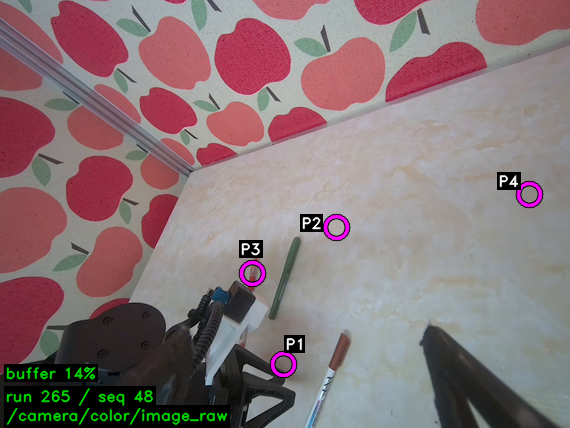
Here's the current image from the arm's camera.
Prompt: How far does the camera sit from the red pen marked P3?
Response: 48.6 centimetres.

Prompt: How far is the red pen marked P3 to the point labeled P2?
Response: 18.9 centimetres.

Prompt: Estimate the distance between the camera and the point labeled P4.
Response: 27.6 centimetres.

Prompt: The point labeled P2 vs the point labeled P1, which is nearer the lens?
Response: The point labeled P1.

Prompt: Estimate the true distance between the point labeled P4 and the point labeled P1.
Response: 40.1 centimetres.

